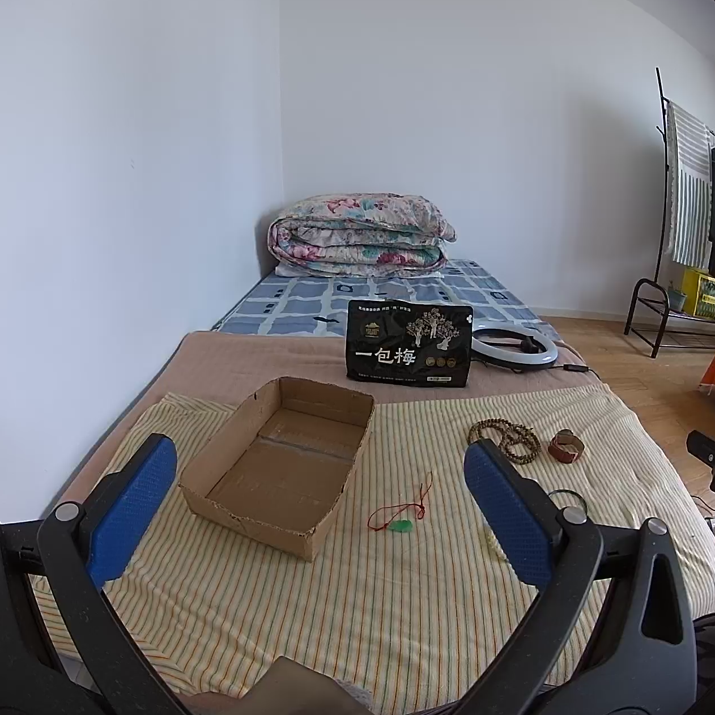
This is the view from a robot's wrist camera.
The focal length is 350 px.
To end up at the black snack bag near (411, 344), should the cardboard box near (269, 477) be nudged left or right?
Right.

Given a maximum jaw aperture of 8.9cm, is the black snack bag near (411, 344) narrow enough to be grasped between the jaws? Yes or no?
No.

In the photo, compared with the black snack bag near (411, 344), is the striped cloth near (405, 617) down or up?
Down.

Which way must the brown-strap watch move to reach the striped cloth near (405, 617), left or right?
Left.

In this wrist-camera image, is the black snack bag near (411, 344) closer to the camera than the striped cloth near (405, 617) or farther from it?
Farther.

